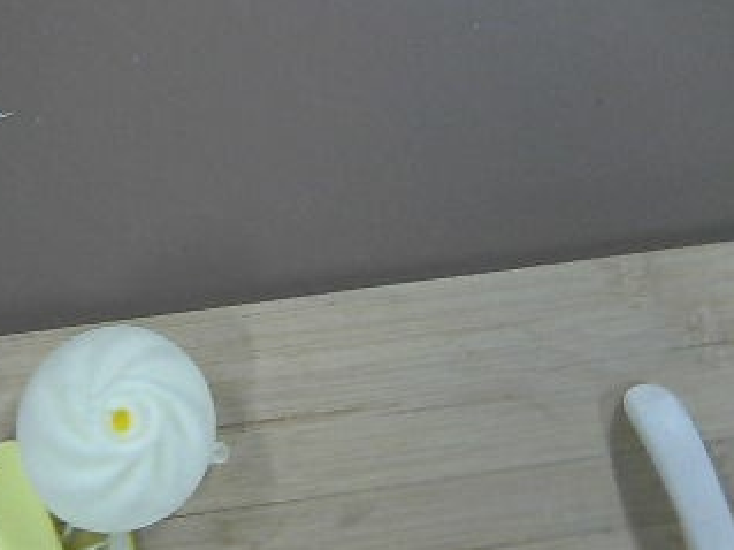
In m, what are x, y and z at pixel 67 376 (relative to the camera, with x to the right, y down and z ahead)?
(-0.086, 0.029, 0.304)

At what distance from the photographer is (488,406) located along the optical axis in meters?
0.37

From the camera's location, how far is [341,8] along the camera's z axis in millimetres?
395

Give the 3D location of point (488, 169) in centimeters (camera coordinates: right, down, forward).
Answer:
(4.4, -3.9, 39.6)

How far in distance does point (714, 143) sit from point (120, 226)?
0.728 ft

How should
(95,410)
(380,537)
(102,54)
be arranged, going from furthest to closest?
1. (102,54)
2. (380,537)
3. (95,410)

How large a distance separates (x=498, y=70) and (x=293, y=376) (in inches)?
5.53

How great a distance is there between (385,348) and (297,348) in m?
0.03

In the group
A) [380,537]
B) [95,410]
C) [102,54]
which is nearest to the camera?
[95,410]

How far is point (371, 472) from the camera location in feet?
1.16

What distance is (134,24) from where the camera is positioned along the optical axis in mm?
377

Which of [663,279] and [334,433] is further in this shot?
[663,279]

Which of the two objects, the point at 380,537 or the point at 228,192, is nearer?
the point at 380,537

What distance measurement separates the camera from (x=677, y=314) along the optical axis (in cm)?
38.6

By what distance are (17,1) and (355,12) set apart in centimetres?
12.5

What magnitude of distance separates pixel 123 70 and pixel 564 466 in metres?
0.20

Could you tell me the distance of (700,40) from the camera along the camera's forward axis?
0.42 meters

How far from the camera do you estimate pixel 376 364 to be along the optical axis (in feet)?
1.18

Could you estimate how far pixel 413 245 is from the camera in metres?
0.39

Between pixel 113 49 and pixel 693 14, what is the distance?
222mm

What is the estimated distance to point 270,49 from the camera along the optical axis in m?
0.39

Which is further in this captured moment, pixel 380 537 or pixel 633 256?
pixel 633 256

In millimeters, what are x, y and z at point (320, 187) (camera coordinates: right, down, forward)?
(-16, -31, 381)
